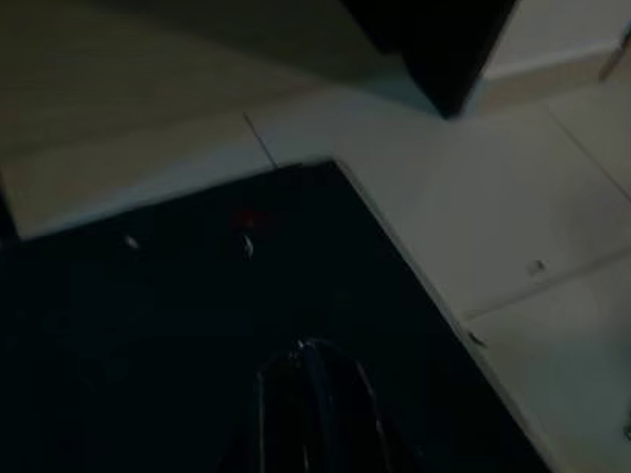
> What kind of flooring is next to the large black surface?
Pale floor tiles
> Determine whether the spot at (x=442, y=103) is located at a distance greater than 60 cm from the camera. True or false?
true
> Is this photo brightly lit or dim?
Very dim
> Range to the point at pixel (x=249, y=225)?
About 103.1 cm from the camera.
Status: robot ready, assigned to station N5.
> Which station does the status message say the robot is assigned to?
Station N5
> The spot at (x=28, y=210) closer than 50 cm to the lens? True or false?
false
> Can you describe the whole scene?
A large black surface with a pale edge fills the lower left, with a few tiny bits lying on it. Light-coloured floor tiles run along its side, and a dark object stands near the wall at the top. The tip of a dark gripper shows at the bottom.
